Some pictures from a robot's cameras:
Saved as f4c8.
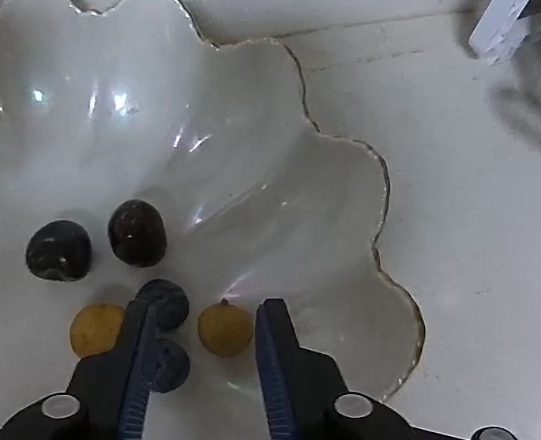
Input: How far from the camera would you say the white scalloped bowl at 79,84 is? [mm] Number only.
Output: 213
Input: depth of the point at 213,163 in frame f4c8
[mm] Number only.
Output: 214
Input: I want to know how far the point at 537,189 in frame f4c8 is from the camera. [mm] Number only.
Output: 275
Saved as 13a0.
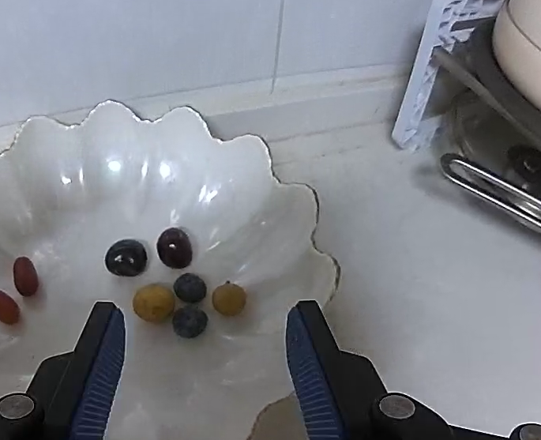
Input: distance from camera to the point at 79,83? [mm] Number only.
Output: 354
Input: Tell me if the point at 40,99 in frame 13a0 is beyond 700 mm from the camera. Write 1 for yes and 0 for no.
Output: 0
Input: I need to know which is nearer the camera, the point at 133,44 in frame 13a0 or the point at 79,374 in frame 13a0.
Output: point at 79,374 in frame 13a0
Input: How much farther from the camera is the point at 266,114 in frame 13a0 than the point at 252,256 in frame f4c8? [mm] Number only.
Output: 228
